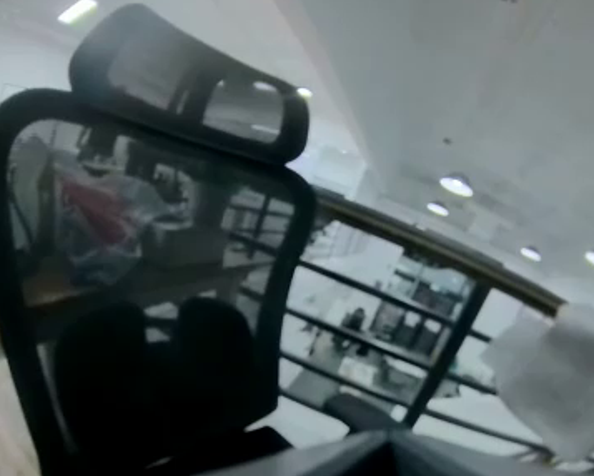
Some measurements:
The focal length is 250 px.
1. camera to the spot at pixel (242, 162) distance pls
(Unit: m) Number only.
0.441
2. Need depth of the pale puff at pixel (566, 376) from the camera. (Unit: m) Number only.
0.074
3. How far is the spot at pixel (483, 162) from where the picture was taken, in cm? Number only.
367.1
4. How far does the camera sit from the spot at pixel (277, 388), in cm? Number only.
48.4
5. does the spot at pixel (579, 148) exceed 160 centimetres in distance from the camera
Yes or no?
yes
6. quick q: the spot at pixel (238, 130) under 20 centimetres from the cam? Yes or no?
no
